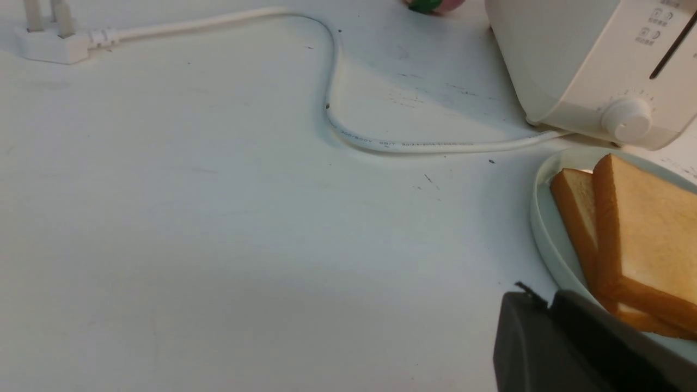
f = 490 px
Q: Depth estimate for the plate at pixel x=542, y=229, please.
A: 28.2 centimeters
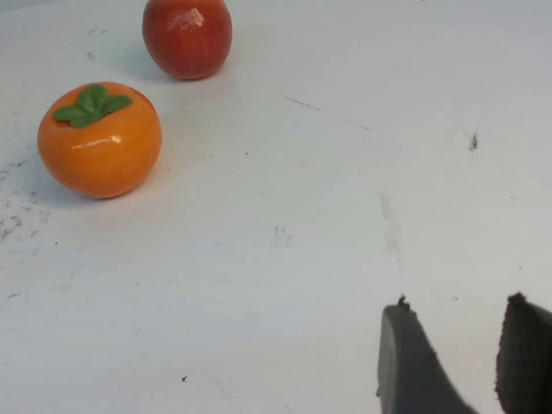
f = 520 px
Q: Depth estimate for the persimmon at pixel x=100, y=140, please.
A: 33.2 centimeters
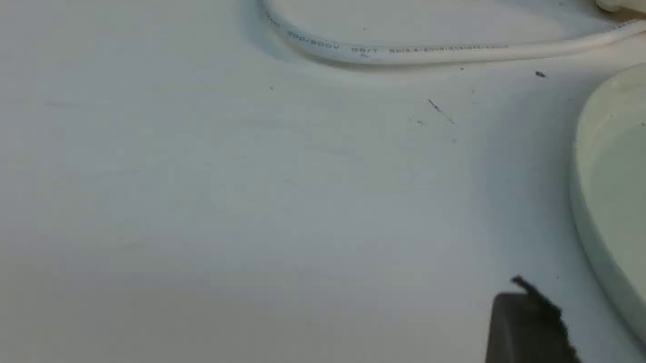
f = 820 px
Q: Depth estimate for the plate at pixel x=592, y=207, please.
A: 28.3 centimeters
